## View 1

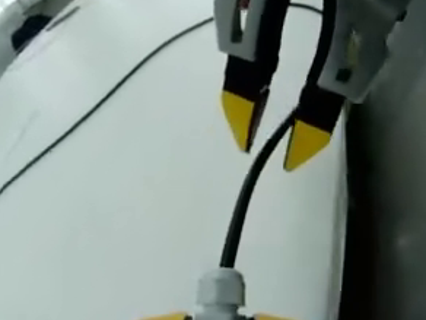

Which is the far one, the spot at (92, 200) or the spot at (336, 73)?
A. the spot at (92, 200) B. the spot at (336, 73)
A.

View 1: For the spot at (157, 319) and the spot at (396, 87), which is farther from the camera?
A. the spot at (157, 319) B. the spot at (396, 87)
B.

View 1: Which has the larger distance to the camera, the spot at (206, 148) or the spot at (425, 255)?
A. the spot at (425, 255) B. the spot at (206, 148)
B.

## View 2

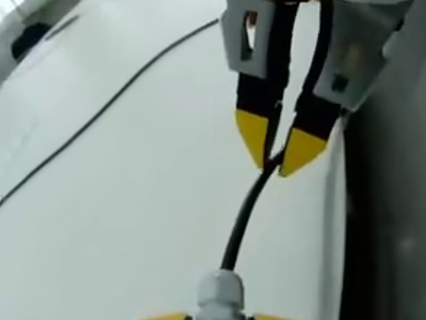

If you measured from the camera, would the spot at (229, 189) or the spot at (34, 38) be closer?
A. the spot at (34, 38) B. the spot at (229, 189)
B.

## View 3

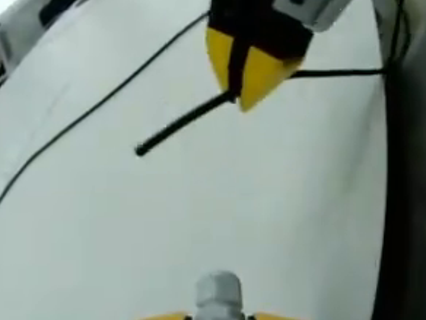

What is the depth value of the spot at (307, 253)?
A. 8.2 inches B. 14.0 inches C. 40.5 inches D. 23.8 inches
A.

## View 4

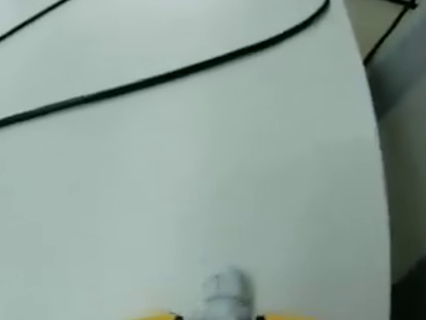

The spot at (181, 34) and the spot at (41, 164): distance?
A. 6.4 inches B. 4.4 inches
A.

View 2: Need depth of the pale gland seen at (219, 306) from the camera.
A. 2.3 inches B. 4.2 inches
B.

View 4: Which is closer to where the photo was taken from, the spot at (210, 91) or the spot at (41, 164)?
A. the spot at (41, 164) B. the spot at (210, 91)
A.

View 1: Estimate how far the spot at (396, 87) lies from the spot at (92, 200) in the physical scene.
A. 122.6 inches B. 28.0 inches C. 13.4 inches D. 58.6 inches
C.

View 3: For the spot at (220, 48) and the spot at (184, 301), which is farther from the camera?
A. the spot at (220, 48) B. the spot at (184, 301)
B.

